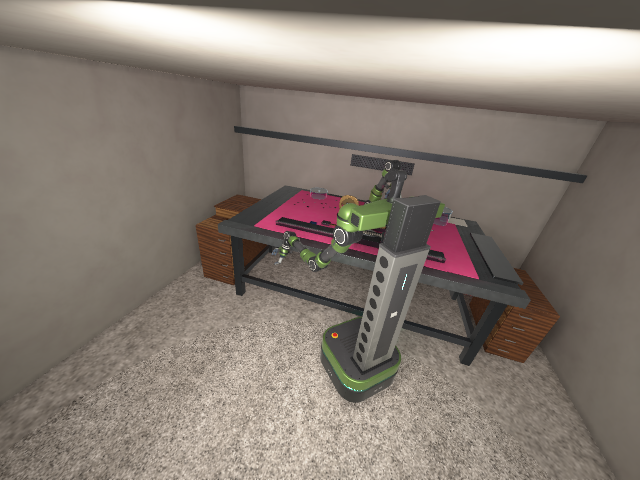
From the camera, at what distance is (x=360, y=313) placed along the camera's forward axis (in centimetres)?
211.8

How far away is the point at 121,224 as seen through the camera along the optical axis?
1915 millimetres

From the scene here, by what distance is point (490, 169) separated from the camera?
2.36 m

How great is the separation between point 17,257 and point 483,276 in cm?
286.0

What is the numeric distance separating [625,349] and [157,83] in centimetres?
375.9

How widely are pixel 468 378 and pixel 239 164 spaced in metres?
3.29

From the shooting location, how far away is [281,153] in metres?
3.08

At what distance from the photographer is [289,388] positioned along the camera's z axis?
1716mm

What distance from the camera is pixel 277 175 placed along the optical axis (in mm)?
3225

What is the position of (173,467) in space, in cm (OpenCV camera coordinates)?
(-77.5, 120.4, 130.2)

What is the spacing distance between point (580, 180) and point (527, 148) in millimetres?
510

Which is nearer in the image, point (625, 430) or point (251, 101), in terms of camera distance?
point (625, 430)

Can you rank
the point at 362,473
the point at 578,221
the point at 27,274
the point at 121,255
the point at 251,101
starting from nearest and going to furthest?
the point at 362,473 < the point at 27,274 < the point at 121,255 < the point at 578,221 < the point at 251,101

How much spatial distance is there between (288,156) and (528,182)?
2.59 meters

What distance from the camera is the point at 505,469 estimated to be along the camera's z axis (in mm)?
1431

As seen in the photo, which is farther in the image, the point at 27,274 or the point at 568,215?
the point at 568,215

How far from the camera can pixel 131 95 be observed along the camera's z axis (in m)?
1.78

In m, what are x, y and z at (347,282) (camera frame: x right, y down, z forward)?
(0.314, 0.486, 2.812)

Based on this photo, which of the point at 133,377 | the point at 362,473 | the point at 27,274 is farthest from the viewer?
the point at 133,377

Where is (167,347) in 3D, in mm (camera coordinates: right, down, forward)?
(-1177, 829, 1899)

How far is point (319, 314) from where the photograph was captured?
2345 mm

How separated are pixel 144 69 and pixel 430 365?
3.16 meters

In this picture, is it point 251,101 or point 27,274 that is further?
point 251,101
